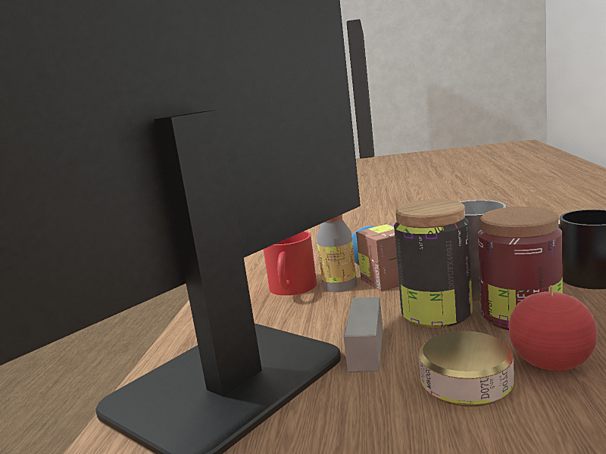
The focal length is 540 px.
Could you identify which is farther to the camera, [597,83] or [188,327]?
[597,83]

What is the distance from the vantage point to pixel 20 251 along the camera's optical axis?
1.297ft

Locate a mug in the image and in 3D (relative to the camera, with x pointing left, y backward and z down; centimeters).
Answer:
(291, 265), at (1.7, -77.0, 5.6)

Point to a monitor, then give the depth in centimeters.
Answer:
[165,190], 48.7 centimeters

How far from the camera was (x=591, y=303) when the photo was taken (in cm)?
63.8

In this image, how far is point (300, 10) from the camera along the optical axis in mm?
607

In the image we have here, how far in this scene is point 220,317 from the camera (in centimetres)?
51.4

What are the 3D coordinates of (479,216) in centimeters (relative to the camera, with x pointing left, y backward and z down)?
(-21.5, -65.5, -1.3)

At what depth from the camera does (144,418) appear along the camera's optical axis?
1.656 feet

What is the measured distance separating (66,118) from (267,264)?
420mm

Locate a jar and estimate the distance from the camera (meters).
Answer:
(517, 259), 0.567 meters

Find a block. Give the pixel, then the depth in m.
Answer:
[363, 335], 0.543 m

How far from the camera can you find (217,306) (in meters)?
0.51

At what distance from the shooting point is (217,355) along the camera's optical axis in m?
0.52

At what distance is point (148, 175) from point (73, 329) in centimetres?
14.2

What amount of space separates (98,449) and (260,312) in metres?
0.29

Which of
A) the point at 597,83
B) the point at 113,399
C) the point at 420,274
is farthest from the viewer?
the point at 597,83

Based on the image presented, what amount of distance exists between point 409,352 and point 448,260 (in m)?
0.11

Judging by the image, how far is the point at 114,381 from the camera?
2.30 m

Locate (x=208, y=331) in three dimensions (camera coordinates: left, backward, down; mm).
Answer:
(89, -509, 99)

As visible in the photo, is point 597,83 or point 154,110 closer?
point 154,110
